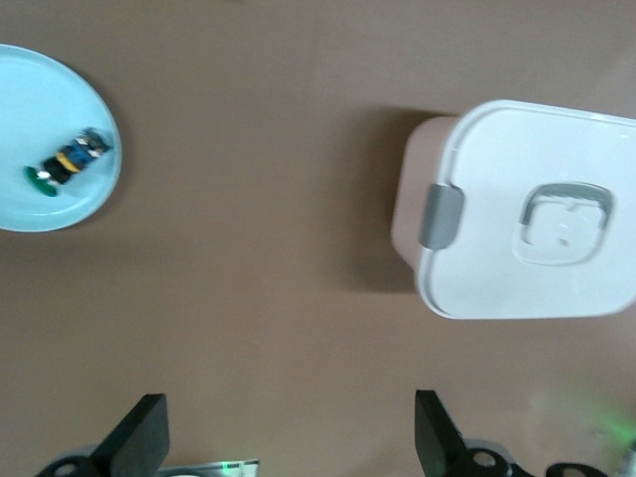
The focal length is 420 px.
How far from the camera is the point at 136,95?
1.472ft

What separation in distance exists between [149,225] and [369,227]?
0.28 metres

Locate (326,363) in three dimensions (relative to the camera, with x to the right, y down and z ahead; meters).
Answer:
(0.012, 0.187, 0.624)

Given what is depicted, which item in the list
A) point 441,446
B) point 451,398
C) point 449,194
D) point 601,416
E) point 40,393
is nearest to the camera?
point 441,446

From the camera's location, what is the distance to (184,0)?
17.00 inches

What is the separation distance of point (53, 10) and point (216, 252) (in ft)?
0.98

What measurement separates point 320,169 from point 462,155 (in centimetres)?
18.8

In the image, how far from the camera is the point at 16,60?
1.340 ft

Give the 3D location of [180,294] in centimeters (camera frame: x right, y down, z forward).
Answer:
(-17.5, 7.2, 53.3)

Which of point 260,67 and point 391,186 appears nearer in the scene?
point 260,67

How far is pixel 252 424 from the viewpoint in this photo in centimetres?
62.6

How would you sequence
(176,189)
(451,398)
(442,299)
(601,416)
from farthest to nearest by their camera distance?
(601,416), (451,398), (176,189), (442,299)

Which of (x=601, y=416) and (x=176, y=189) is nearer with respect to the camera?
(x=176, y=189)

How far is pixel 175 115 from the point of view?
46.5 cm

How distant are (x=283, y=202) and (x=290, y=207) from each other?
0.01 meters

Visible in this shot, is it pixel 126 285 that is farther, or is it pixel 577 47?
pixel 577 47

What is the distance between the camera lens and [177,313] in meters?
0.54

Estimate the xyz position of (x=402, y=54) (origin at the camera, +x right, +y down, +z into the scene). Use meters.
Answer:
(0.103, -0.222, 0.505)

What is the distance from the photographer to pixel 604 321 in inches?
29.54

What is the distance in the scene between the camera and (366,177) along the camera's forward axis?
0.55 metres

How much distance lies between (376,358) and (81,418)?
0.42m

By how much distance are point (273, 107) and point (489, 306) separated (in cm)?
33.4

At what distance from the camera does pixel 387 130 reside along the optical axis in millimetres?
531
